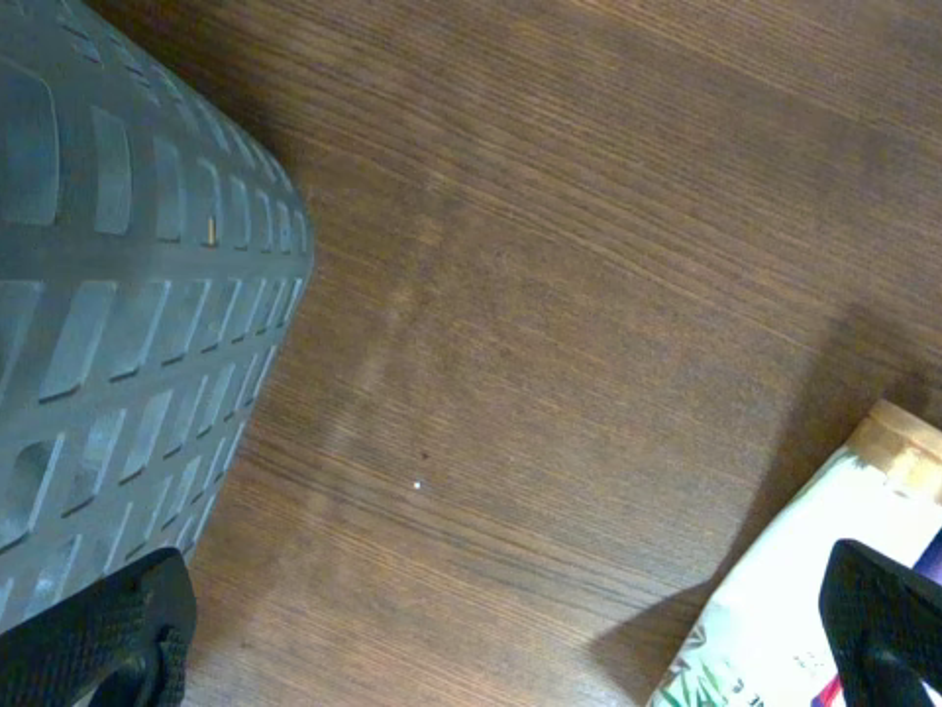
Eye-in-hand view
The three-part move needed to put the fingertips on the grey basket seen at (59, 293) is 8 cm to the left, 3 cm up and 4 cm forward.
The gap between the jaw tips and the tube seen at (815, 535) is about 24 cm.
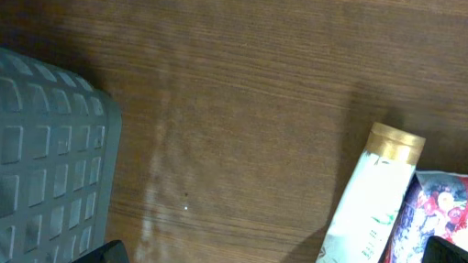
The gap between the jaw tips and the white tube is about 20 cm.
